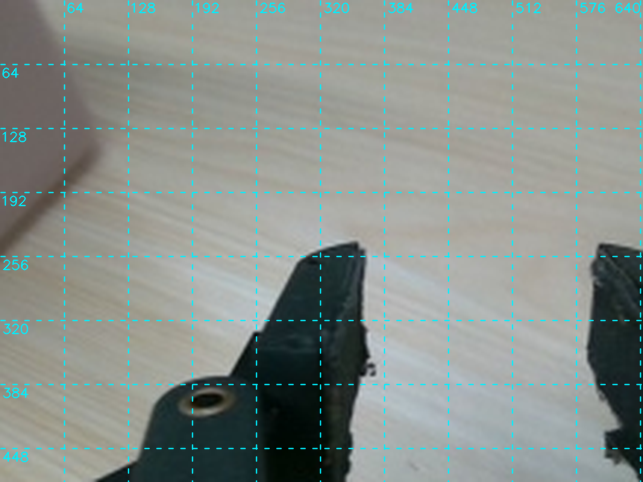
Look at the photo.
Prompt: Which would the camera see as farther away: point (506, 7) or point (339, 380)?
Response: point (506, 7)

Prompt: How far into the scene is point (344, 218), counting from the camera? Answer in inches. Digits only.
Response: 8.5

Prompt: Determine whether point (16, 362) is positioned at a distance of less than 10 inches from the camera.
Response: Yes

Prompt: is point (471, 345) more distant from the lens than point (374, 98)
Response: No

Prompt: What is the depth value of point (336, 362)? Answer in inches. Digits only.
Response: 3.0

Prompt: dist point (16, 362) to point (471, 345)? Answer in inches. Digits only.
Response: 5.1

